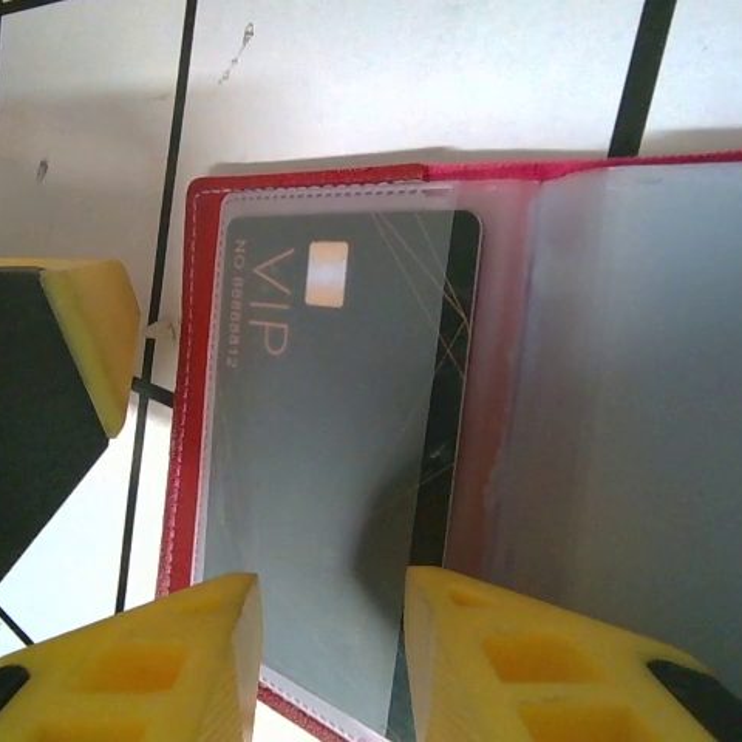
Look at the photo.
(1) how far do the fingers have to go forward to get to the thin credit card at (343, 309)
Tell me briefly.
Solution: Looks like 1.2 inches.
(2) From the wrist cam's point of view, where is the thin credit card at (343, 309) relative to the gripper's aim, horizontally and vertically? Tell me briefly.
Solution: That's 0.1 inches to the right and 1.4 inches up.
